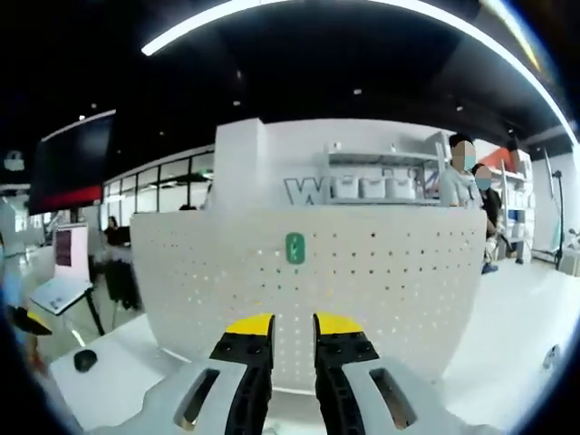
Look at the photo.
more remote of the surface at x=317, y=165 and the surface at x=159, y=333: the surface at x=317, y=165
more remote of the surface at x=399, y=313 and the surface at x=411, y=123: the surface at x=411, y=123
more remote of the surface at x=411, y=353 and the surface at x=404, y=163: the surface at x=404, y=163
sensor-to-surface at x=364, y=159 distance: 225cm
